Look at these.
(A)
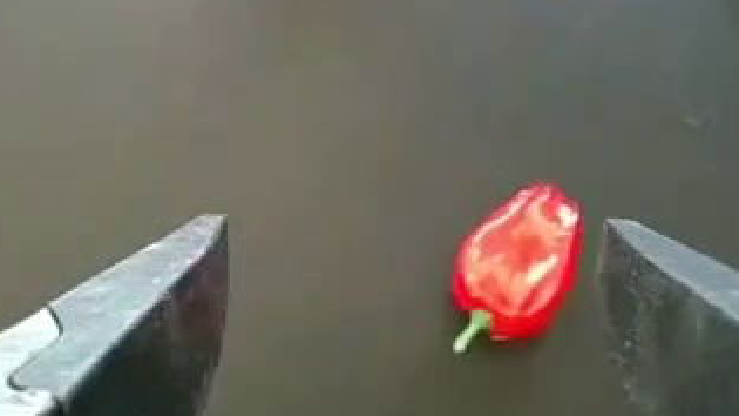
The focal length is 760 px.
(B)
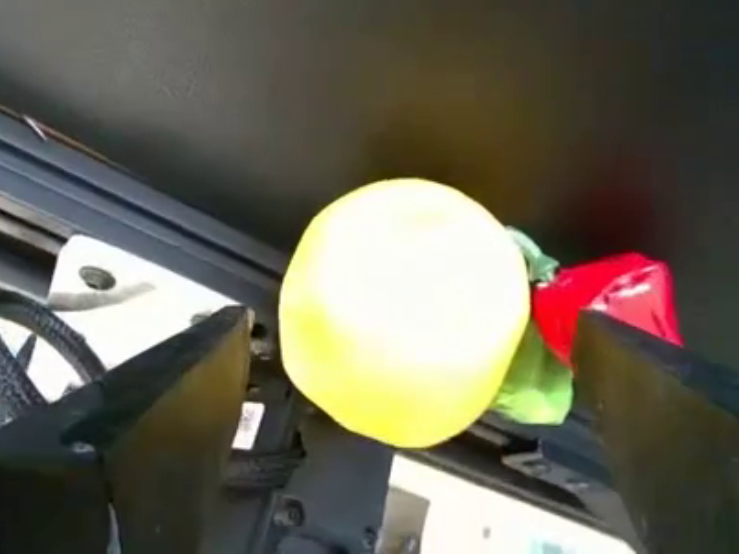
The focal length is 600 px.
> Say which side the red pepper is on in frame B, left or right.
Right.
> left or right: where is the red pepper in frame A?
Right.
